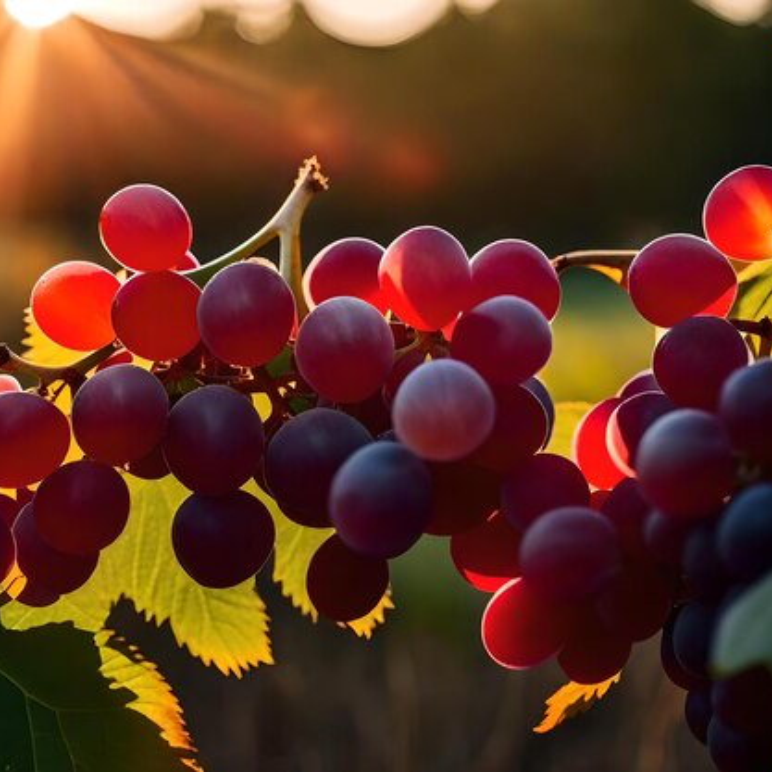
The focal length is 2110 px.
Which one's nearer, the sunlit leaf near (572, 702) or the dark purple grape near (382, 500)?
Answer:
It's the dark purple grape.
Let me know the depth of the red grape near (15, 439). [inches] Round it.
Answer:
Depth: 15 in.
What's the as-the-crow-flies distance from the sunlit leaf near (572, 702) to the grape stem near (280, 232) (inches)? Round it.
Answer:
About 4 in.
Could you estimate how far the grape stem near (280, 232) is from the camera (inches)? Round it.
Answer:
15 in from the camera.
